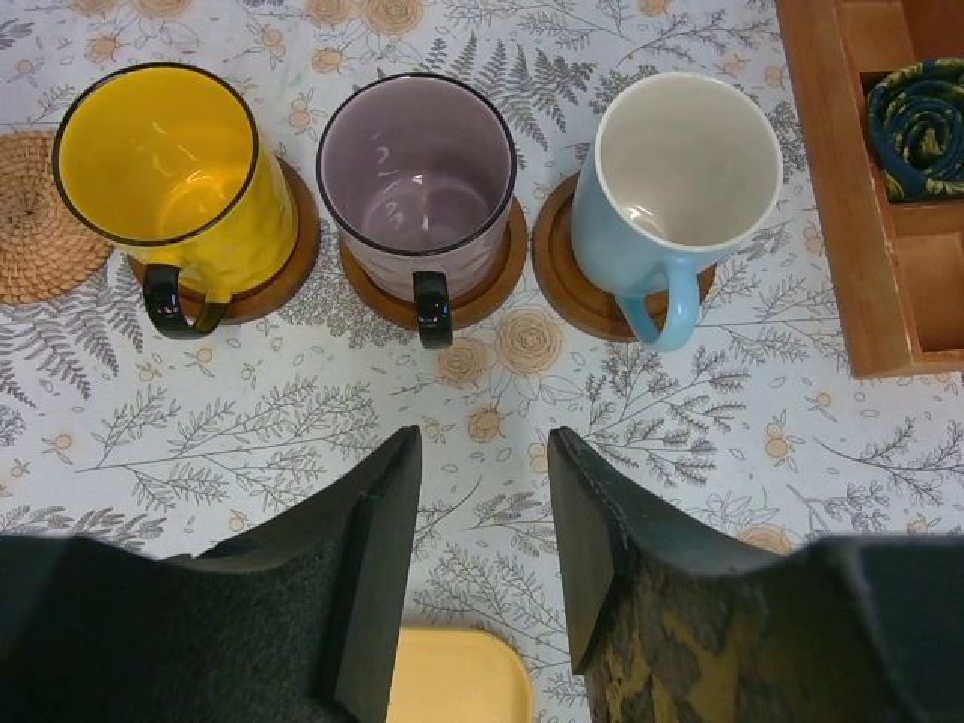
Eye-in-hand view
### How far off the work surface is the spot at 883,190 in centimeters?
4.7

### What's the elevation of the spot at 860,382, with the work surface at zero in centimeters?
0.0

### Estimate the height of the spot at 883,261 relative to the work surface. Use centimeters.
4.3

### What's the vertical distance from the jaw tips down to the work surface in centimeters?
18.5

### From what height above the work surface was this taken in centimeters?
33.5

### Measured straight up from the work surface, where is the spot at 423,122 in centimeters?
6.7

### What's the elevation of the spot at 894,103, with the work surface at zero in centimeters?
4.8

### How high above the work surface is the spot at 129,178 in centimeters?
5.1

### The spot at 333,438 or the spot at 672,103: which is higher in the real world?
spot at 672,103

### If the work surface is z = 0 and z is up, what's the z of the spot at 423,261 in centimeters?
9.0

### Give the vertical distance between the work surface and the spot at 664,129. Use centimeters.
8.1

